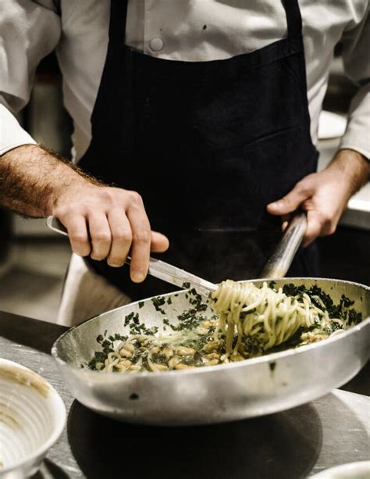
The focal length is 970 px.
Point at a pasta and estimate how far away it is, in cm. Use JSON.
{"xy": [229, 329], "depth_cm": 93.9}
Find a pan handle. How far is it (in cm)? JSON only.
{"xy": [286, 248], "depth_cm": 108.7}
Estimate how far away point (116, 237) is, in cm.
91.4
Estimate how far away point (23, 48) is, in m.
1.171
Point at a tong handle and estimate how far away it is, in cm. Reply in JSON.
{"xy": [155, 266], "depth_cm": 93.7}
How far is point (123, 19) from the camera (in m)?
1.164
